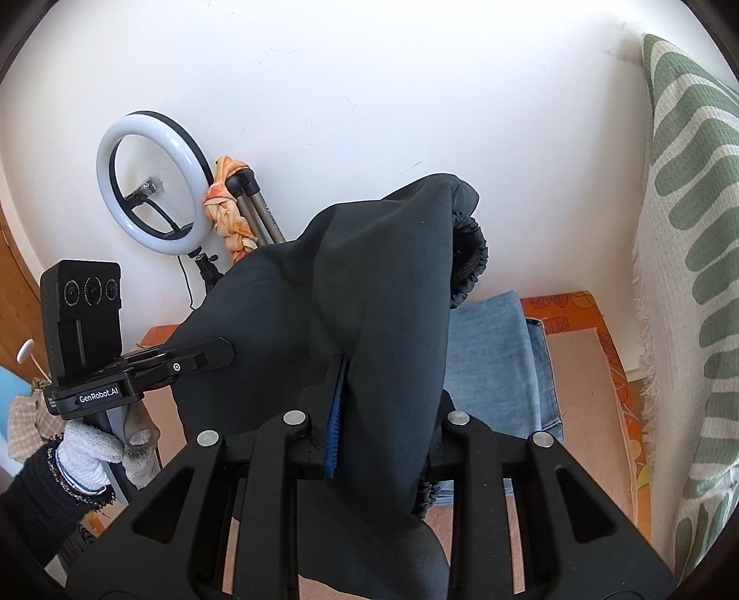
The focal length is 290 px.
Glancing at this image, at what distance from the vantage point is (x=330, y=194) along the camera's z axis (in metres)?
0.372

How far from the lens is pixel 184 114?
300mm

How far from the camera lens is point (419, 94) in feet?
0.893

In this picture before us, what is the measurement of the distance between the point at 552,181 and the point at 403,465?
385 millimetres

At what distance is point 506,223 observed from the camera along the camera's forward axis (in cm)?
35.6

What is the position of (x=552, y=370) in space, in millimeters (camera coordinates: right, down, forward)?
(225, 96, 290)

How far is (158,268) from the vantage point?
1.785ft

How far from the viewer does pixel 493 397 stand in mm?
276

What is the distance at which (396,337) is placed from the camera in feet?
0.305

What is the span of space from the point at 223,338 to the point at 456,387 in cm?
25.5

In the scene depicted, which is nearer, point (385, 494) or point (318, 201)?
point (385, 494)

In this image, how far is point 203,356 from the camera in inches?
5.92

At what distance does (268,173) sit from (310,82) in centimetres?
14.3

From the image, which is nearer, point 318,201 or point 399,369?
point 399,369

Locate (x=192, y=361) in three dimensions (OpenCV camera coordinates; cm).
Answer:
(-10.8, 4.2, 14.4)

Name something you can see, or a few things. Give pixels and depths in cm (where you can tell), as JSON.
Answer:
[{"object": "green-striped pillow", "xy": [693, 231]}, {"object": "elastic waistband", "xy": [471, 263], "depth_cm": 14.5}, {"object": "ring light", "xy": [153, 189]}]

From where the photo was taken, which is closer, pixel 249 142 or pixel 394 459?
pixel 394 459

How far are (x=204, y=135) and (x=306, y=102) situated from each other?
17.2 cm
